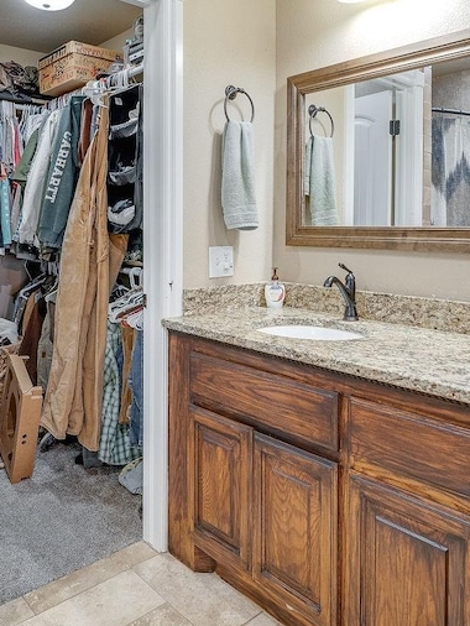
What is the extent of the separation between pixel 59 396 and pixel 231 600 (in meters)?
1.27

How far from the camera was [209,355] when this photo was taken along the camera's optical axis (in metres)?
1.94

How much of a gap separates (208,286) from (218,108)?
0.72 metres

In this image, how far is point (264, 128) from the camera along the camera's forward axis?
237 centimetres

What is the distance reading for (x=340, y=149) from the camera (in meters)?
2.19

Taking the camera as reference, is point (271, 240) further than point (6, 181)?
No

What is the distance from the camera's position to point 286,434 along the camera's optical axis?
1705mm

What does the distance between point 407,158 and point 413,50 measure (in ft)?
1.25

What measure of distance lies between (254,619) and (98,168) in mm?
1925

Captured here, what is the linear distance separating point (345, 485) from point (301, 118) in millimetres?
1475

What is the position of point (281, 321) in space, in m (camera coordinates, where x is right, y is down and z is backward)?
(0.17, 0.02, -2.13)

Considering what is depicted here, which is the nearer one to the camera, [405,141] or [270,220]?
[405,141]

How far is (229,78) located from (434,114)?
841 mm

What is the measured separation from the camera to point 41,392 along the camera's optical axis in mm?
2692

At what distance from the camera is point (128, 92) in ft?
8.37

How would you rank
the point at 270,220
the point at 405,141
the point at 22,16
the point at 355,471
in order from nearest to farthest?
1. the point at 355,471
2. the point at 405,141
3. the point at 270,220
4. the point at 22,16

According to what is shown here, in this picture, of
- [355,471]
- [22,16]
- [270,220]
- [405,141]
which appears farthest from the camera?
[22,16]

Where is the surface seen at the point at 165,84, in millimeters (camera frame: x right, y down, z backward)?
(-260, -848, -1985)

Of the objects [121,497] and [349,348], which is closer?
[349,348]

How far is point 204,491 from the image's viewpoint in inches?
79.9

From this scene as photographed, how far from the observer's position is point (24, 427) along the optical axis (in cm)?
270

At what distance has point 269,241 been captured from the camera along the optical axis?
2.48 meters

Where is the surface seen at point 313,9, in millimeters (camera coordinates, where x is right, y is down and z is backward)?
(329, -1263, -2183)
